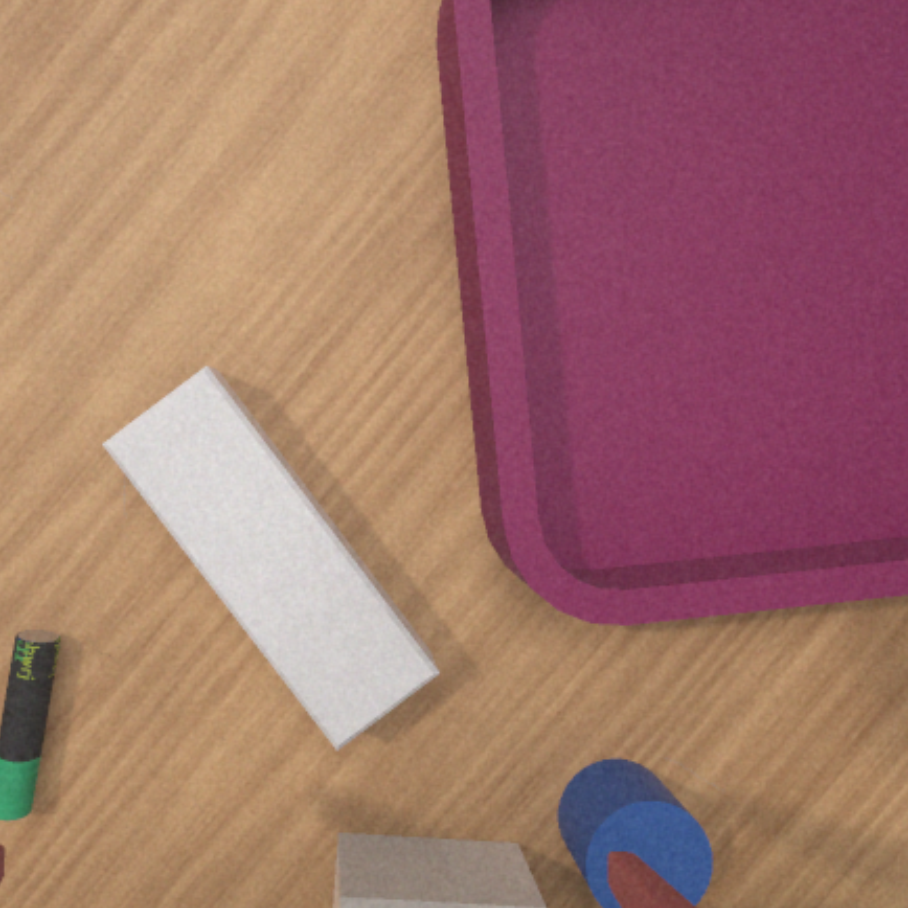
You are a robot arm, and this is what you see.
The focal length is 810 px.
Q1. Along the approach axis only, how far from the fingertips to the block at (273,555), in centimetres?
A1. 5.2

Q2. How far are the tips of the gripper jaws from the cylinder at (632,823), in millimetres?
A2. 92

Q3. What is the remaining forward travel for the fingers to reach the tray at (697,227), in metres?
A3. 0.066

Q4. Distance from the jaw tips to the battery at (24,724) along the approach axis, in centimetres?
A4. 6.5

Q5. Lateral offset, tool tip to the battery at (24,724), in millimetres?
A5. 69 to the left

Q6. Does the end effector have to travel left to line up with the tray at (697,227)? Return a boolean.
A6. false

